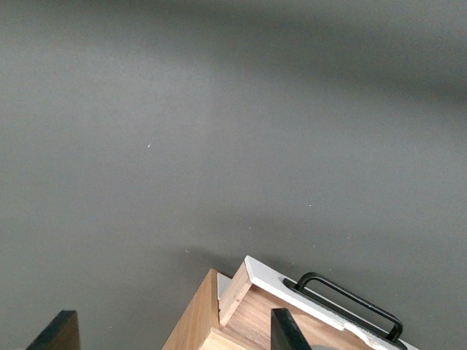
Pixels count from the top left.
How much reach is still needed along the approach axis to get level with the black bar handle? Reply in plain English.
Approximately 0.284 m.
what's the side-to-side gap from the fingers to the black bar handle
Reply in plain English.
0.164 m right, roughly.
